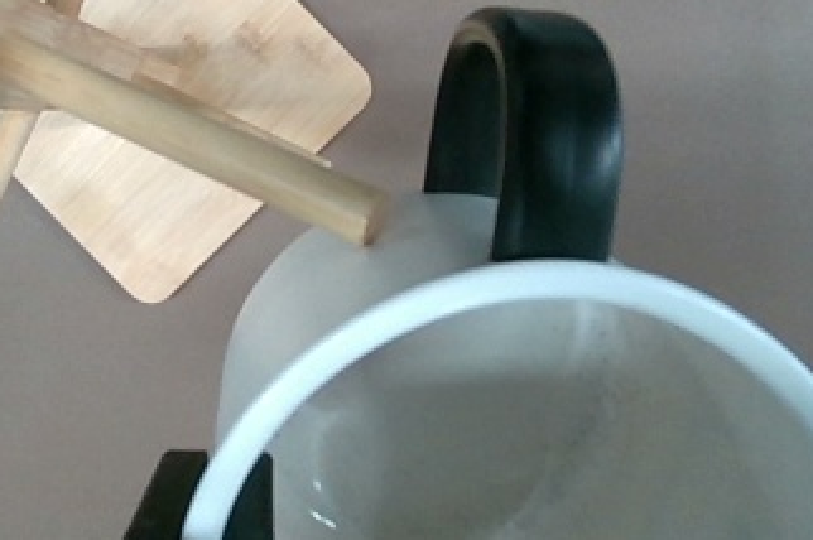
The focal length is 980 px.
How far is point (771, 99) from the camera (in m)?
0.488
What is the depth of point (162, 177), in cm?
48.4
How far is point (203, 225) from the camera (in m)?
0.485
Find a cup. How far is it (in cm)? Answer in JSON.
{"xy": [491, 407], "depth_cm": 20.2}
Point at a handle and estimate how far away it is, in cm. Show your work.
Location: (528, 109)
Opposite edges: (514, 258), (539, 14)
Size in pixels = √((539 - 514)² + (258 - 14)²) = 245 px
Actual size ≈ 3.2 cm
Depth = focal length · actual size / size in pixels = 980 · 3.2 / 245 = 12.8 cm
